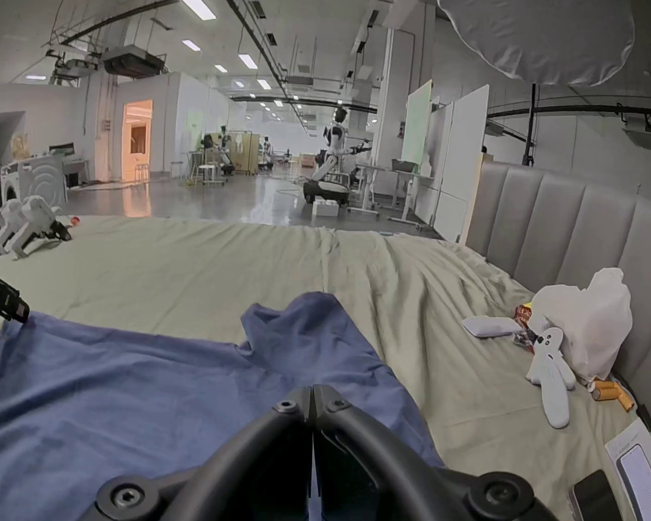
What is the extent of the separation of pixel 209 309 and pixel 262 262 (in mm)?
221

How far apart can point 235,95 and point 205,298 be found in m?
7.649

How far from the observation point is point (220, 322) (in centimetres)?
36.9

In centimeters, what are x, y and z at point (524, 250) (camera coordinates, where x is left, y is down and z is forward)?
(-58.0, -3.6, 62.8)

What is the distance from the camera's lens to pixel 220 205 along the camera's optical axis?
3.572m

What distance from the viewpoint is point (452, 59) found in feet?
15.501

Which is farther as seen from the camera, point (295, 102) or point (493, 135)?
point (493, 135)

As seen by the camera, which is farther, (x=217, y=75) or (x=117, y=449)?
(x=217, y=75)

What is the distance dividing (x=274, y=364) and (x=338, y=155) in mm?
3829

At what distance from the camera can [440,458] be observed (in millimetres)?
198

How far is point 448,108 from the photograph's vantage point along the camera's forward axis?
285.4 cm

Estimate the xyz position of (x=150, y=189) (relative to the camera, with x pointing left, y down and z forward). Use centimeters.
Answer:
(354.9, -148.3, 446.6)

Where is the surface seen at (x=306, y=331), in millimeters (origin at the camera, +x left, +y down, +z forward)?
(27, 101, 368)

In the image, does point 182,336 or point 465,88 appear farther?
point 465,88

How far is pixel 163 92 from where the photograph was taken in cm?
494.7

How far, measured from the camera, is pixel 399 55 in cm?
441.0

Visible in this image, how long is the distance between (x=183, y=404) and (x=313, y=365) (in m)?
0.163

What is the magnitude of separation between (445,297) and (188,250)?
0.622 metres

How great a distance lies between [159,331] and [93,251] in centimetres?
45.9

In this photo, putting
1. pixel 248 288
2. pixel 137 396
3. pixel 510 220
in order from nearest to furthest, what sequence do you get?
1. pixel 137 396
2. pixel 248 288
3. pixel 510 220

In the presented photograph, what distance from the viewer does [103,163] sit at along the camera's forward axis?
195.59 inches

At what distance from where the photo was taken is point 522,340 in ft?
1.271

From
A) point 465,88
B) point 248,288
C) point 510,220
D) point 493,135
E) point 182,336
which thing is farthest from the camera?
point 493,135
